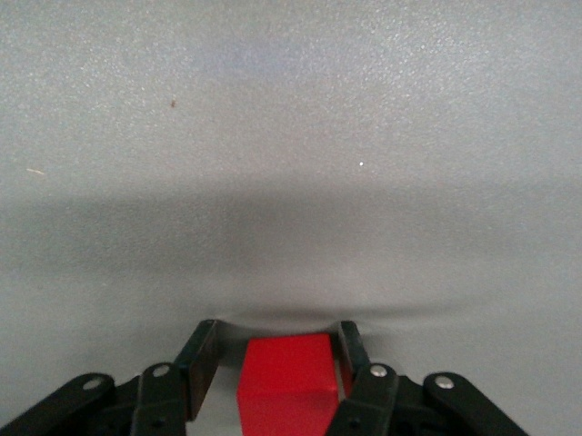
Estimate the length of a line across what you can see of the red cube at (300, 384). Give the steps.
Actual span ≈ 3.6 cm
Edges: (238, 384), (337, 384)
Span in pixels = 337 − 238 = 99 px
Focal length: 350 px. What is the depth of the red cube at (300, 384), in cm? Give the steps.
Distance from the camera = focal length × actual span ÷ span in pixels = 350 × 3.6 ÷ 99 = 12.7 cm
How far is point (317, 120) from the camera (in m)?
0.138
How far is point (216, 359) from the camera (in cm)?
15.9
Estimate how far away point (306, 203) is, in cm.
14.4
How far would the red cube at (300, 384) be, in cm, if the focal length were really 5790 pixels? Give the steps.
Distance from the camera = focal length × actual span ÷ span in pixels = 5790 × 3.6 ÷ 99 = 210.5 cm
